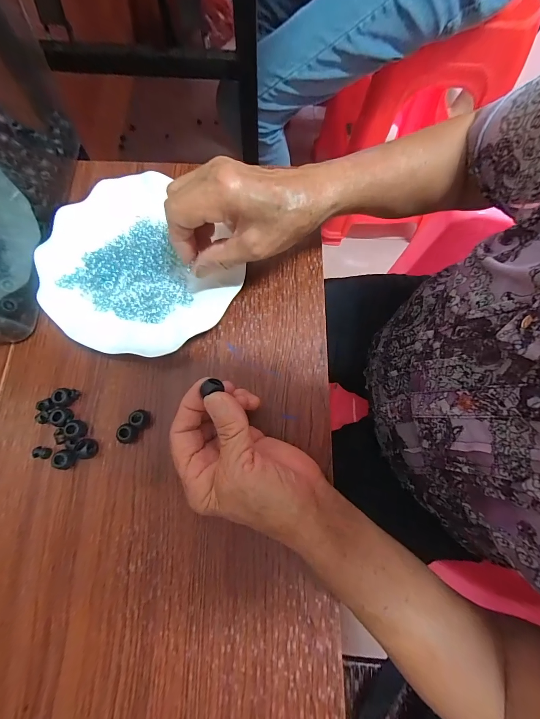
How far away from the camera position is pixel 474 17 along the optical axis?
460 millimetres

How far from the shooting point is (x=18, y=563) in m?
0.218

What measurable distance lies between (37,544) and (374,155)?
405 mm

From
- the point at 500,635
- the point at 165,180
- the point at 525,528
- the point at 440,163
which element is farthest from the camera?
the point at 165,180

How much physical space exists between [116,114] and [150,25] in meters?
0.825

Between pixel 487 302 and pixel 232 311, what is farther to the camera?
pixel 232 311

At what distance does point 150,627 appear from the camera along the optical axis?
0.208 meters

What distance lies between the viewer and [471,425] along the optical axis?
219 mm

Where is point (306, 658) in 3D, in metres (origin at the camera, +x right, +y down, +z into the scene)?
(0.026, 0.212, 0.208)

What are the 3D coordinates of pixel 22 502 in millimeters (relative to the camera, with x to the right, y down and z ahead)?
(-195, 113, 232)

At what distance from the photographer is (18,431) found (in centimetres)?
25.0

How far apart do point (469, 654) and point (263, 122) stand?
2.436ft

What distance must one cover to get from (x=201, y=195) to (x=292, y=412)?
0.178 meters

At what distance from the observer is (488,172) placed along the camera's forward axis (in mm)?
245

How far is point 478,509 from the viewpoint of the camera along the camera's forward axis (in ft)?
0.711

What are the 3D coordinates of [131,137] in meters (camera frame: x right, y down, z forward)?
(-0.509, -0.818, 1.081)

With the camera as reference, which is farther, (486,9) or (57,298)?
(486,9)

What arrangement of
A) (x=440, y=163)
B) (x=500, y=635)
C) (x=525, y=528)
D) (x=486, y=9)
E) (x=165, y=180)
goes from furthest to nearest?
(x=486, y=9) > (x=165, y=180) > (x=440, y=163) > (x=500, y=635) > (x=525, y=528)

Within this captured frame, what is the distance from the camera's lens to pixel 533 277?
7.03 inches

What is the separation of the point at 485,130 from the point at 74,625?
487 millimetres

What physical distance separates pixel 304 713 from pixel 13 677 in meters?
0.198

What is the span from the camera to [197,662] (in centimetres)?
20.3

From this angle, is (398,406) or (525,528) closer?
(525,528)
